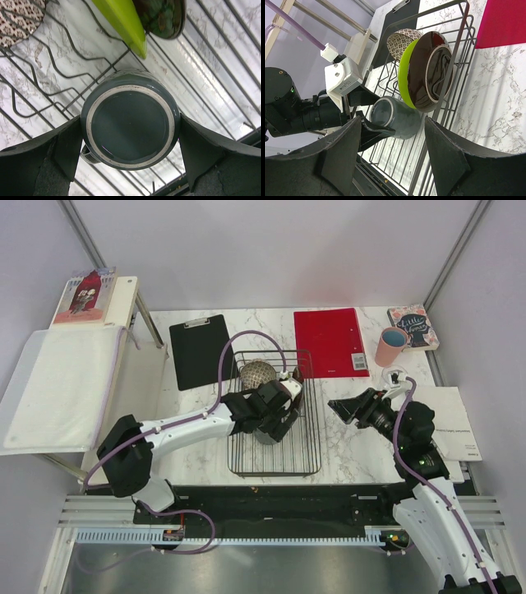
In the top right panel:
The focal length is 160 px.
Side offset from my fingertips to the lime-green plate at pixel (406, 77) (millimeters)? right by 24 mm
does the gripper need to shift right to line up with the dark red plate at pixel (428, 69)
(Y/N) Y
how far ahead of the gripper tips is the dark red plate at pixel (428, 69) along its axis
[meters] 0.138 m
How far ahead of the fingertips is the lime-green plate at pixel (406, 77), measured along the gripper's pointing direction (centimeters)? 14.0 cm
